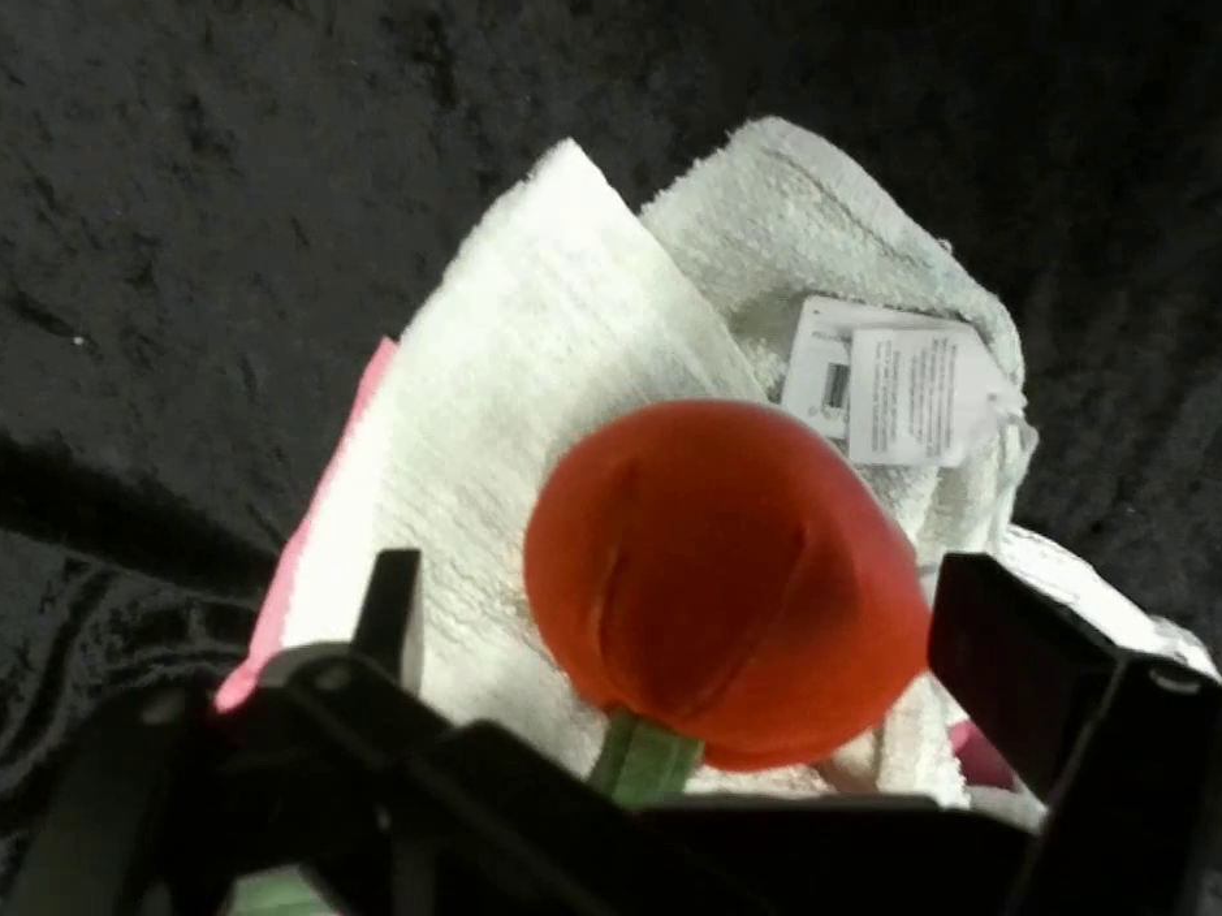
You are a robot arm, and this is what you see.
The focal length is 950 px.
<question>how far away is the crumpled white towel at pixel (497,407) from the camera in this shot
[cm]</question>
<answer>The depth is 23.4 cm.</answer>
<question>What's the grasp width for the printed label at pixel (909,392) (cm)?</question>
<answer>About 5.3 cm.</answer>
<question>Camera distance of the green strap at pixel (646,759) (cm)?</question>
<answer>Roughly 19.3 cm.</answer>
